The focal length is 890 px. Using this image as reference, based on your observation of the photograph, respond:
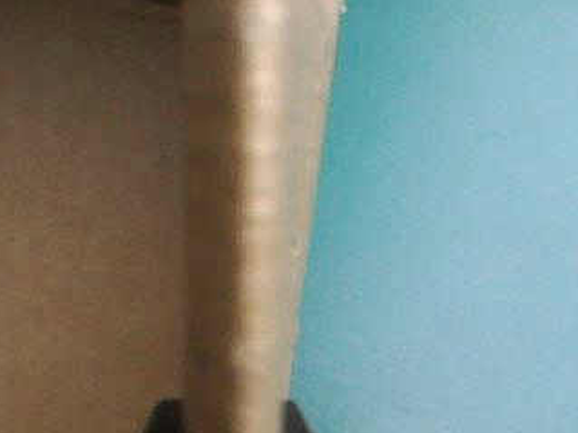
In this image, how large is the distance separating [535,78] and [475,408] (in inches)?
5.76

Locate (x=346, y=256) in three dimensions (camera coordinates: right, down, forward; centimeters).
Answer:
(2.3, 1.6, 36.7)

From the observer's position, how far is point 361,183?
1.247 ft

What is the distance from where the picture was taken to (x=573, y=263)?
0.365 meters

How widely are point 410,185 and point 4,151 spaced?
232 mm

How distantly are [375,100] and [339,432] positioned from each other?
0.473 feet

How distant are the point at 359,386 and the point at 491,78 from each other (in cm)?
14.8

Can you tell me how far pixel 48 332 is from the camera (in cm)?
17.7

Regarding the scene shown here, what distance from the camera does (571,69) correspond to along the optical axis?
0.398m

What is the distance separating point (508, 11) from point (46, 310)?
0.296 meters

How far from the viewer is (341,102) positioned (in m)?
0.395

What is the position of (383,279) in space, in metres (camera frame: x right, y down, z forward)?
(0.038, 0.026, 0.363)

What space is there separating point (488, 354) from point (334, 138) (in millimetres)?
110

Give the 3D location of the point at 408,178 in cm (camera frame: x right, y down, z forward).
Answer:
(5.0, -1.6, 38.0)

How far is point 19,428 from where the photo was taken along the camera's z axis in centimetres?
17.8

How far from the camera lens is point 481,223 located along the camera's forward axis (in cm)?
37.2

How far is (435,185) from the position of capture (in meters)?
0.379

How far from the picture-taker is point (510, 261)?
1.200 feet
